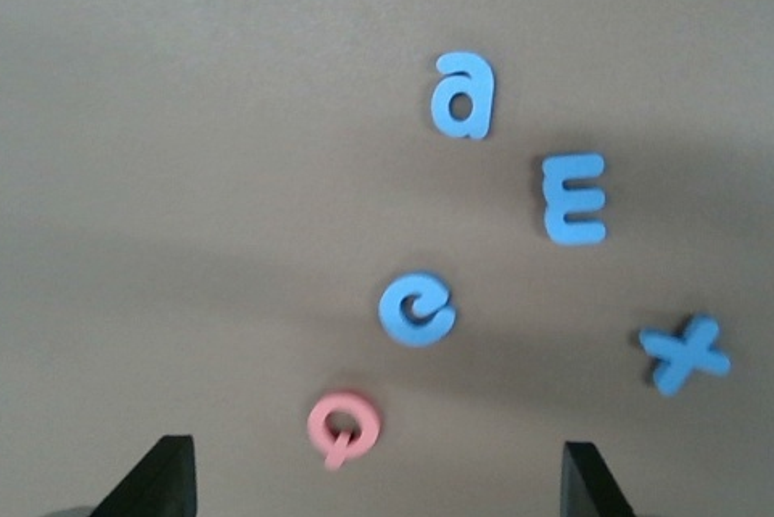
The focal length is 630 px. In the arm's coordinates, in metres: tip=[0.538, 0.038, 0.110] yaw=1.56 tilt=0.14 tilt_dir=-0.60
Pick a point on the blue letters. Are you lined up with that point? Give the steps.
Blue letters: pixel (415, 310)
Spot straight below the gripper: (415, 323)
Gap right in the image ≈ 0.001 m
Gap up in the image ≈ 0.006 m
Image right, in the arm's axes = (cos(yaw), sin(yaw)) = (cos(1.56), sin(1.56)) = (0.011, 1.000)
Image up, in the arm's axes = (-sin(yaw), cos(yaw)) = (-1.000, 0.011)
Move = gap right × image right + gap up × image up = 0.001 × (0.011, 1.000) + 0.006 × (-1.000, 0.011) = (-0.006, 0.001) m
New position = tip + move = (0.538, 0.038) + (-0.006, 0.001) = (0.532, 0.039) m
Distance to move = √((-0.006)² + 0.001²) = 0.006 m
Lined up (within 0.02 m)? 0.006 < 0.02, so yes
